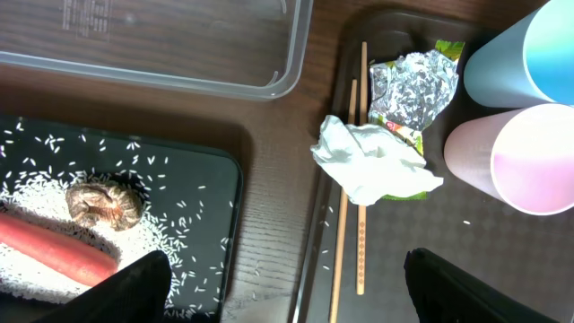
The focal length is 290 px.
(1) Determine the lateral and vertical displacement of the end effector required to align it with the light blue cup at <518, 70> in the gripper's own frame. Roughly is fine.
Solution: 16 centimeters right, 4 centimeters up
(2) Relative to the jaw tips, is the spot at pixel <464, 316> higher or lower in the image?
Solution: lower
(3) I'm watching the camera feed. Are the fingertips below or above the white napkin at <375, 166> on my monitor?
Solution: below
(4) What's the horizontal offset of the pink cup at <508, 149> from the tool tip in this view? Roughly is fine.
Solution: 18 centimeters right
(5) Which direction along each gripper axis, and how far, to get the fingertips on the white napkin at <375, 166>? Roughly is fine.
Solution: 7 centimeters right, 4 centimeters down, 15 centimeters forward
